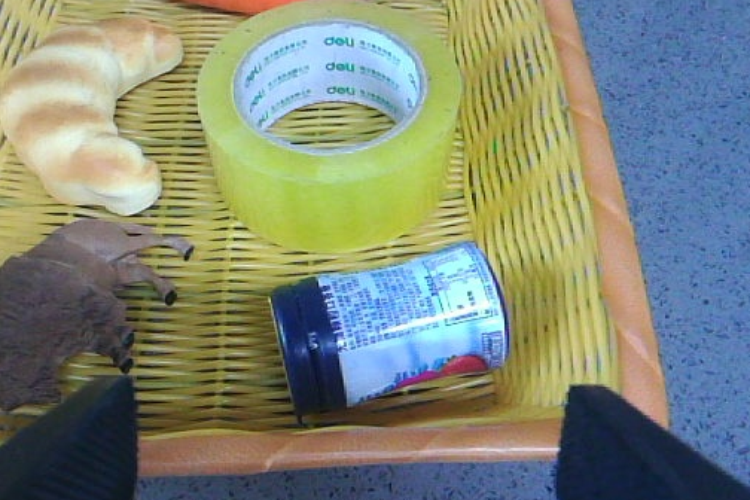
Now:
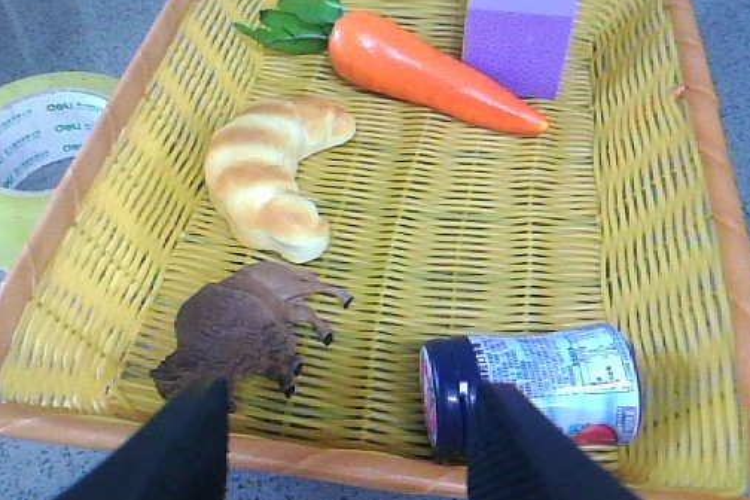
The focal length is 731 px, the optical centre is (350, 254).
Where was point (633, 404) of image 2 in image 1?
[498, 328]
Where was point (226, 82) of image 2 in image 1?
[23, 12]
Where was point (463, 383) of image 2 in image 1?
[312, 333]
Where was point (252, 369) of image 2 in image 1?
[77, 348]
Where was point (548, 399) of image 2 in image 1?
[407, 337]
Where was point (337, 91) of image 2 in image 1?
[161, 10]
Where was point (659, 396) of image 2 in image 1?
[528, 310]
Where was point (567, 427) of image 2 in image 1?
[432, 363]
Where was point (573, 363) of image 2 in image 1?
[432, 293]
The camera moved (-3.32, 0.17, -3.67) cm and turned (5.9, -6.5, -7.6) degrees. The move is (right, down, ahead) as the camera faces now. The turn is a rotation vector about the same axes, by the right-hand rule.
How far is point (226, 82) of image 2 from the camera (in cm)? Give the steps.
In image 1: (23, 12)
Lens distortion: small
Corrected for the turn = (23, 12) rotated by (-5.9, 6.5, 7.6) degrees = (153, 68)
Disparity in x = 153 - 226 = -73 px
Pixels from centre = 153 - 350 = -197 px
Depth = (focal length * move right - pixels from centre * move ahead) / disparity = (731 * (-3.32) - (-197) * (-3.67)) / (-73) = (-2426.92 - 722.99) / (-73) = -3149.91 / (-73) = 43.1 cm
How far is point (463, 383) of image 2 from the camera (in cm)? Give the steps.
In image 1: (312, 333)
Lens distortion: small
Corrected for the turn = (312, 333) rotated by (-5.9, 6.5, 7.6) degrees = (380, 410)
Disparity in x = 380 - 463 = -83 px
Pixels from centre = 380 - 350 = 30 px
Depth = (focal length * move right - pixels from centre * move ahead) / disparity = (731 * (-3.32) - 30 * (-3.67)) / (-83) = (-2426.92 - (-110.1)) / (-83) = -2316.82 / (-83) = 27.9 cm
